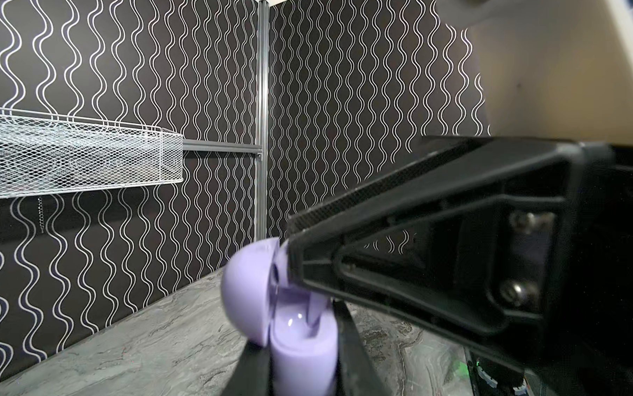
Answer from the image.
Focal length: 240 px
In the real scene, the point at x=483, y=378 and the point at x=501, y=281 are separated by 0.52 m, point to point.
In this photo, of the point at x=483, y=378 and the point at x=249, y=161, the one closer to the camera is the point at x=483, y=378.
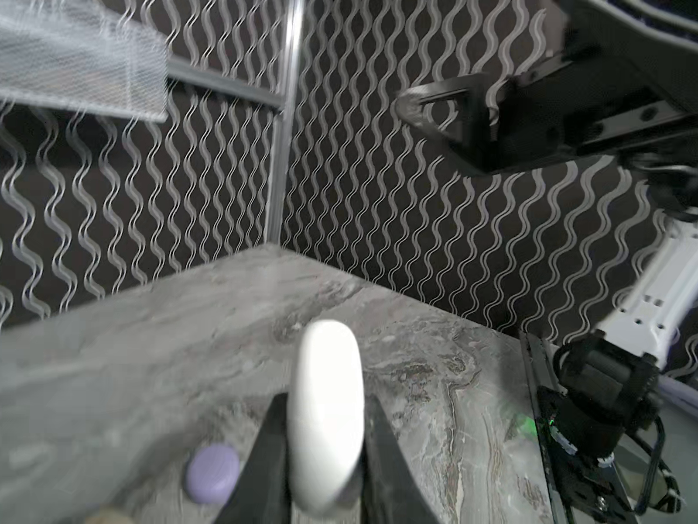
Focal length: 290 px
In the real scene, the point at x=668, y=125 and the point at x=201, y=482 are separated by 0.41 m, point to point.
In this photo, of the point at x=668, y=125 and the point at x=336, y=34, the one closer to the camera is the point at x=668, y=125.
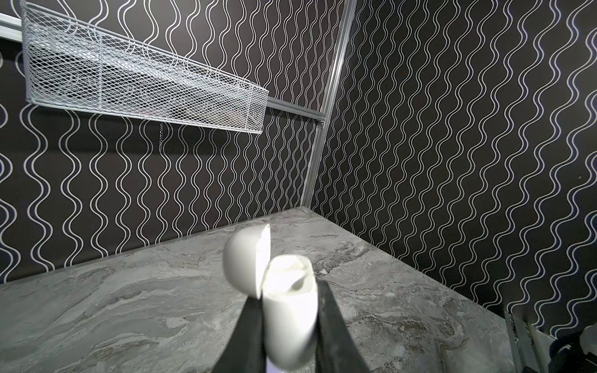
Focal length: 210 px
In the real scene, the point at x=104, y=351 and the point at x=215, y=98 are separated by 0.42 m, point to point.
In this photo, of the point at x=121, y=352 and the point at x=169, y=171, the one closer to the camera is the point at x=121, y=352.
